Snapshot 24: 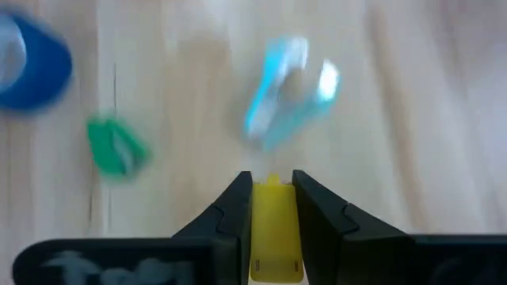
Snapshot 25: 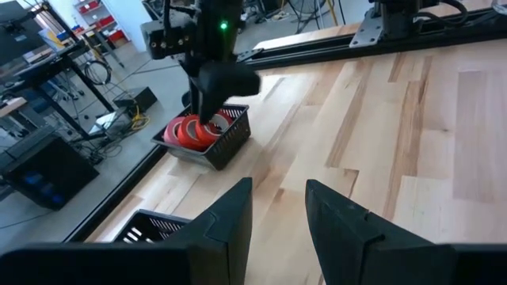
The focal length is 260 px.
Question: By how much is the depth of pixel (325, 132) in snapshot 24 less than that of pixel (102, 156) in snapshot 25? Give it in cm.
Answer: 271.0

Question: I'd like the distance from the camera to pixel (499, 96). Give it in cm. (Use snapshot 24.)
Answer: 15.3

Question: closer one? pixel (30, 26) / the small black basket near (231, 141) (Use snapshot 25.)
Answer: small black basket near (231, 141)

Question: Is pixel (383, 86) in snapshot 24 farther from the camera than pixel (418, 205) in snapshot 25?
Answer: no

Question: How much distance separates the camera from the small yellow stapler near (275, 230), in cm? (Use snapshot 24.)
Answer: 8.4

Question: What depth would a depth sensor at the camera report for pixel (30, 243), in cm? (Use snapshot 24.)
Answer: 15.6

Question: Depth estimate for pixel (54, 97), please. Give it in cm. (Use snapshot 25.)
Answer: 318.3

